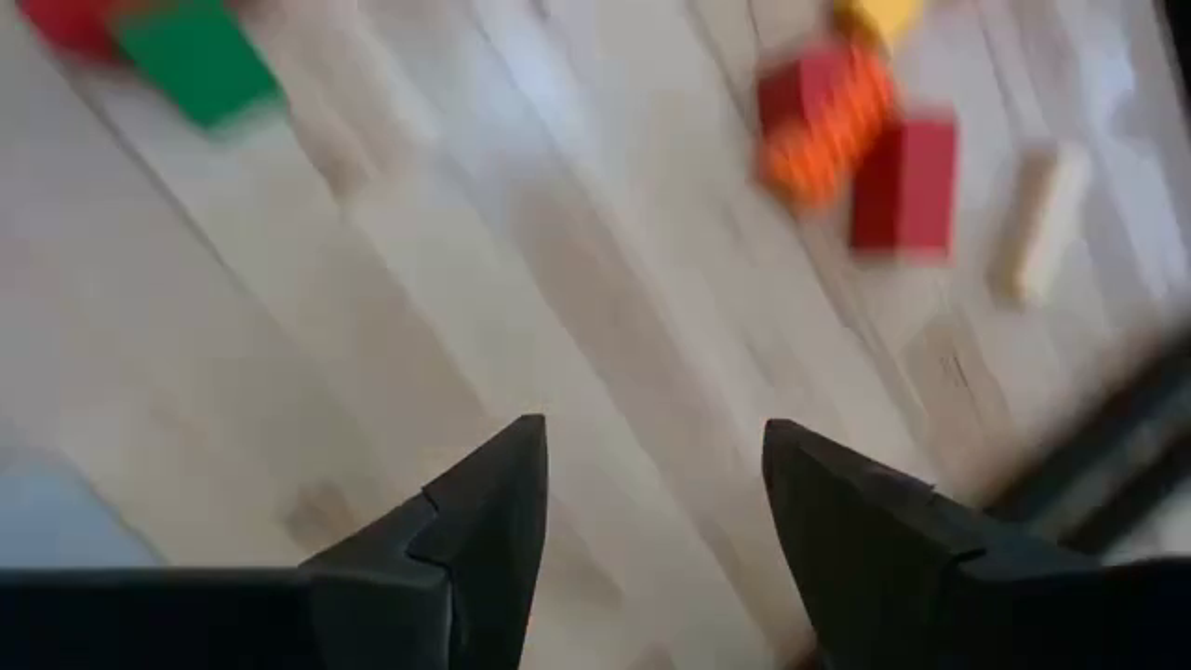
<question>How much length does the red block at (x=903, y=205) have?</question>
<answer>5.6 centimeters</answer>
